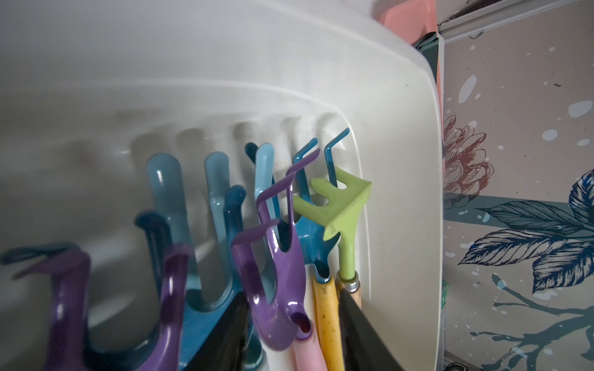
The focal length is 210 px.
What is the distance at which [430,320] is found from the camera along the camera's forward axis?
0.669 feet

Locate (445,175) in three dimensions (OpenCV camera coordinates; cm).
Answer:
(47.3, -1.8, 64.6)

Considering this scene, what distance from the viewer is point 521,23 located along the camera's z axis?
1.555ft

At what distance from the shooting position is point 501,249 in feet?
1.951

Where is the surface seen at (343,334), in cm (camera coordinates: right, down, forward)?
(2.1, 6.0, 8.7)

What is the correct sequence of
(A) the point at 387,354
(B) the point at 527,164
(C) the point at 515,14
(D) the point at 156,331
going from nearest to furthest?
(A) the point at 387,354 → (D) the point at 156,331 → (C) the point at 515,14 → (B) the point at 527,164

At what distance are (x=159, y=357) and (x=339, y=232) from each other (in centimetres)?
11.8

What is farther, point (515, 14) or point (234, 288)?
point (515, 14)

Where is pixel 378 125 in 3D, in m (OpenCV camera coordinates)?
(0.072, -0.044, 0.176)

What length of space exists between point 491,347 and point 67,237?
1.053m

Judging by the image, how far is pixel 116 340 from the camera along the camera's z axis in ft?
0.285

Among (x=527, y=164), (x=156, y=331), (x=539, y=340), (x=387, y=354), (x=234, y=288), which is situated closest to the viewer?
(x=387, y=354)

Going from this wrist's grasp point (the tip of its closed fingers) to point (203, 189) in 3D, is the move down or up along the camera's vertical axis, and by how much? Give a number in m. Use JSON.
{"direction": "up", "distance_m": 0.047}

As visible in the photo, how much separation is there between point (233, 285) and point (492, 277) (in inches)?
33.20

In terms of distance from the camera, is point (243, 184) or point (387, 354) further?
point (243, 184)

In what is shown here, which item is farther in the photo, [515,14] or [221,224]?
[515,14]

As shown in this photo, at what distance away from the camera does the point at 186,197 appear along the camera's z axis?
104 mm

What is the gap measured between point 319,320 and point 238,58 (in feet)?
0.617

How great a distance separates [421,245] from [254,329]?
0.544ft

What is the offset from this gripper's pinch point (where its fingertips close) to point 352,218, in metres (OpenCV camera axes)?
(0.045, -0.024, 0.065)

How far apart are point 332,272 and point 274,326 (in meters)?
0.093

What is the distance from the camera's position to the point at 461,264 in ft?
2.214

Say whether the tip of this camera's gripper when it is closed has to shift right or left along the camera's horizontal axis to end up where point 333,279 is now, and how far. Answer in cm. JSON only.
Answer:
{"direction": "right", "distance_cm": 3.4}

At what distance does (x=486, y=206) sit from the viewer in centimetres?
59.4

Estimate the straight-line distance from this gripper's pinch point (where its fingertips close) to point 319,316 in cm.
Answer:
9.9

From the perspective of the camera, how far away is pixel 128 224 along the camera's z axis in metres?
0.088

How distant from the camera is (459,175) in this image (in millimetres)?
621
